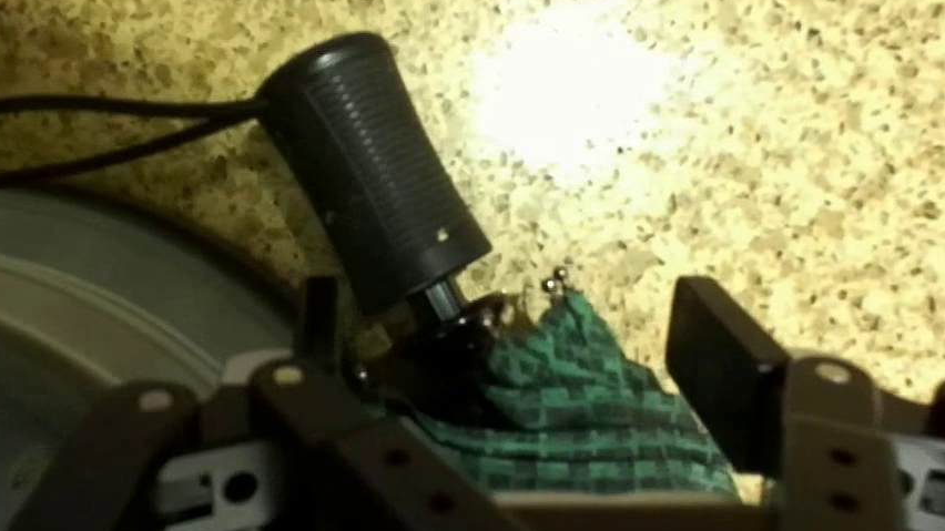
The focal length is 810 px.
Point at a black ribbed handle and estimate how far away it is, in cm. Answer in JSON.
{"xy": [338, 118], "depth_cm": 16.7}
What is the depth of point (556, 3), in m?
0.21
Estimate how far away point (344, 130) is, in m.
0.17
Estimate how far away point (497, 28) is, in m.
0.21
